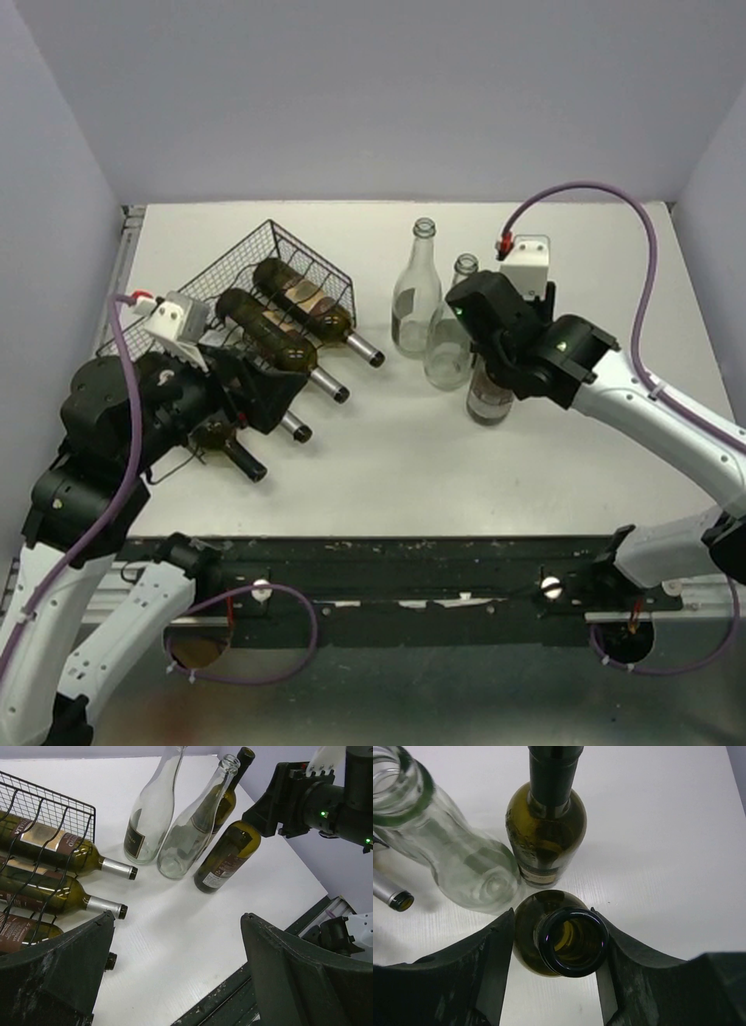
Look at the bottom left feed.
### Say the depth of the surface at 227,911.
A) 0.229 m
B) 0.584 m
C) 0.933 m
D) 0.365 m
B

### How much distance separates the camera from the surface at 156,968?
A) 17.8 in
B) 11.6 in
A

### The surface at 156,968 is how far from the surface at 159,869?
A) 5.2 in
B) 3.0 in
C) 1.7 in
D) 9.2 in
D

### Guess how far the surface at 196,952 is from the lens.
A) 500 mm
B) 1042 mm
A

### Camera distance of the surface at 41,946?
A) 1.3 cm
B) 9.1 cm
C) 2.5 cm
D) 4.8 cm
B

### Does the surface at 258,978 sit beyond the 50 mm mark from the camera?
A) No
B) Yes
B

